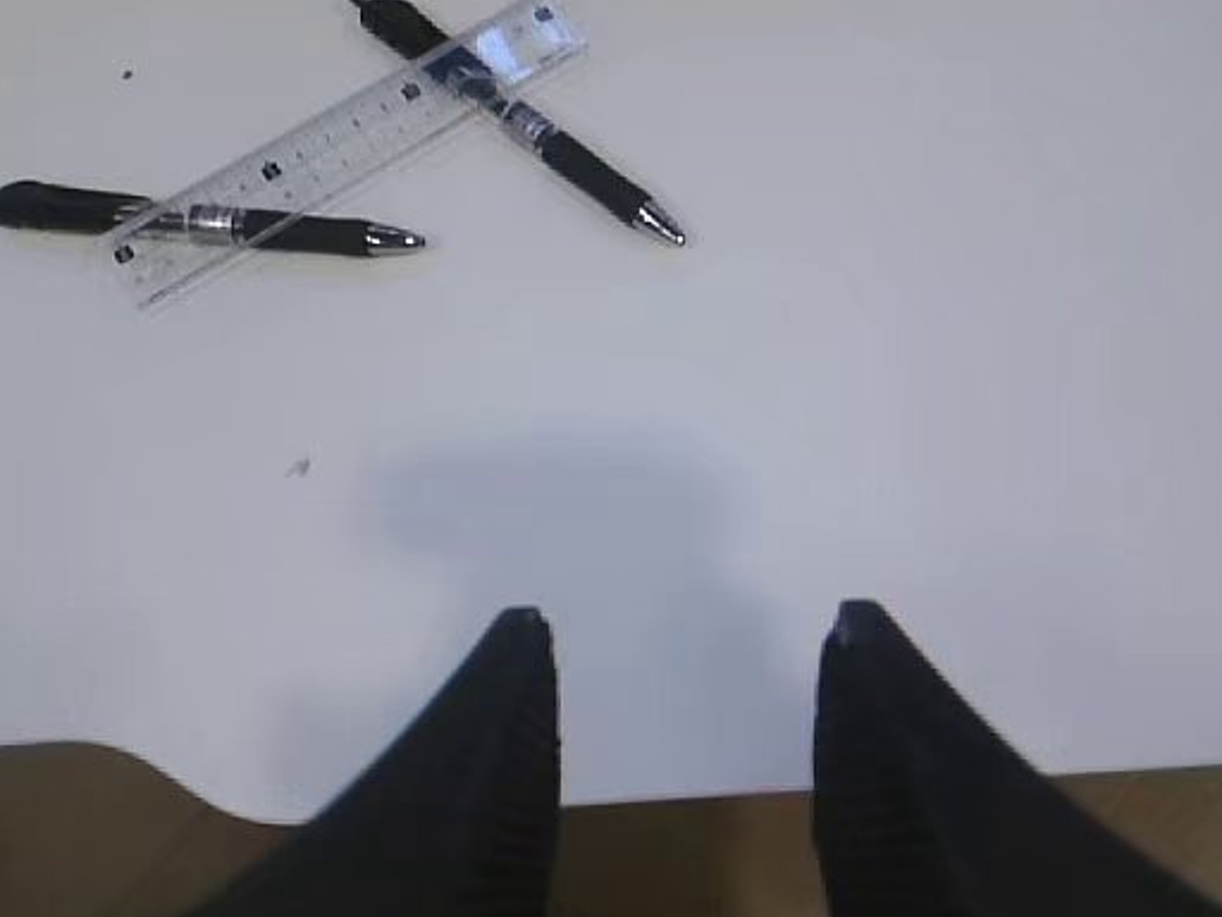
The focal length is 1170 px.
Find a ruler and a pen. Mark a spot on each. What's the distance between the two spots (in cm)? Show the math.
Ruler: pixel (406, 111), depth: about 36.8 cm
Pen: pixel (390, 20), depth: about 38.4 cm
Offset across the image: about 3.4 cm
Depth offset = 38.4 - 36.8 = 1.6 cm
Distance = sqrt(offset across the image^2 + depth offset^2) = sqrt(3.4^2 + 1.6^2) = 3.8 cm
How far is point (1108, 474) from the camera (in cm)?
32.2
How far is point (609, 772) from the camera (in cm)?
30.2
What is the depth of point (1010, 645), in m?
0.307
